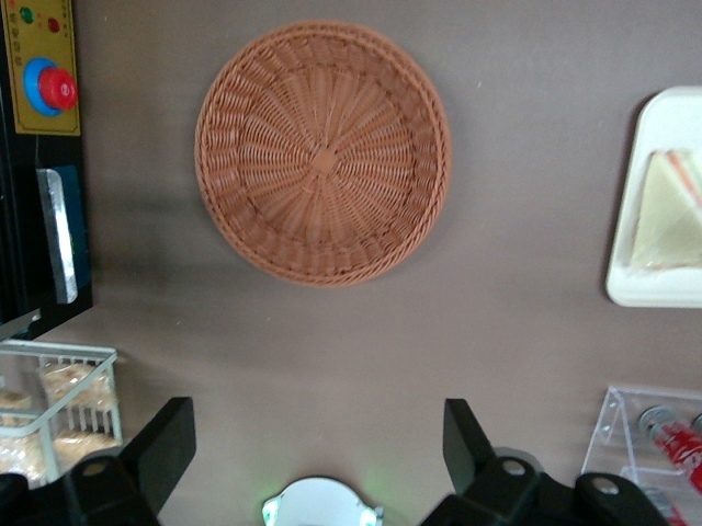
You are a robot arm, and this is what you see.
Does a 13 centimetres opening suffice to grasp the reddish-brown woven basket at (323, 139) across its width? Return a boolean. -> False
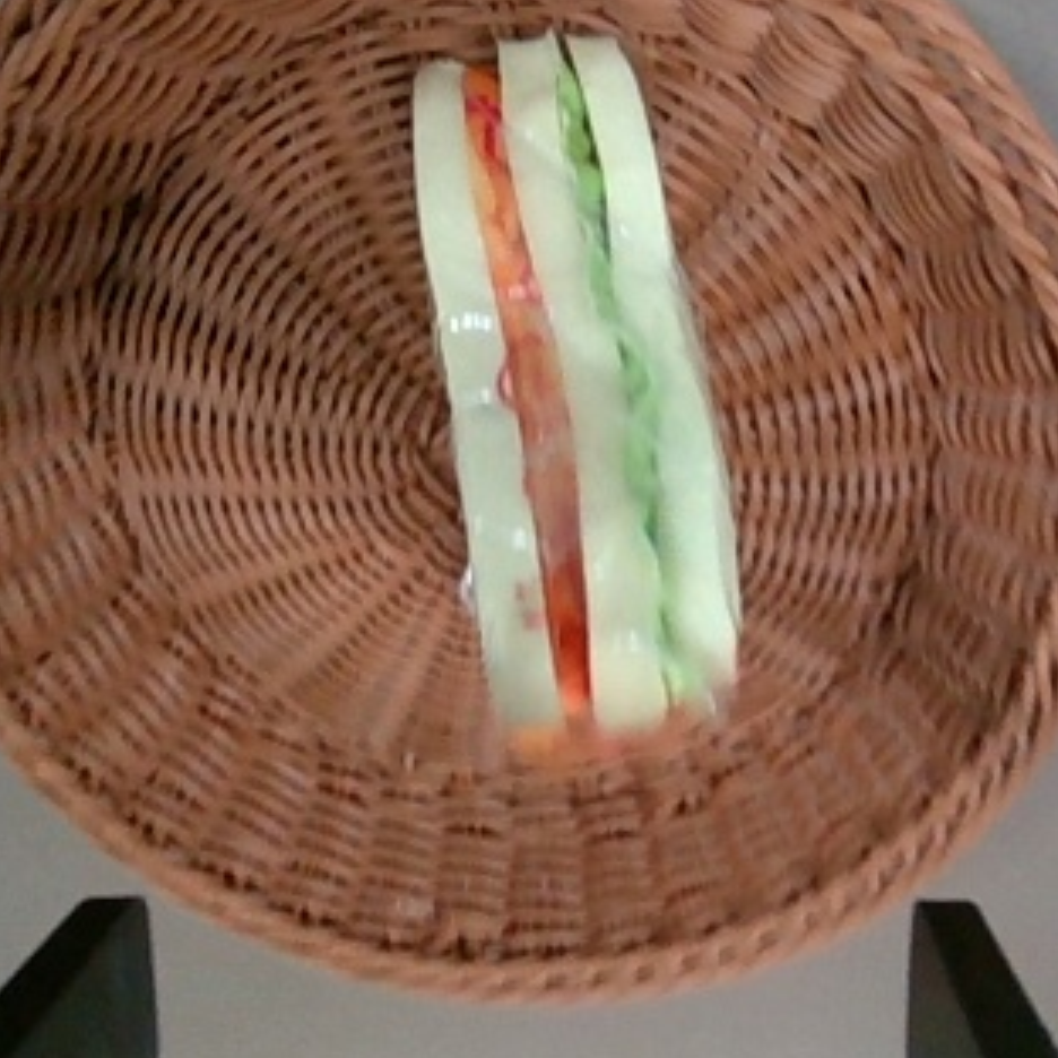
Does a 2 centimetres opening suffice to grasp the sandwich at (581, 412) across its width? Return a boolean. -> False
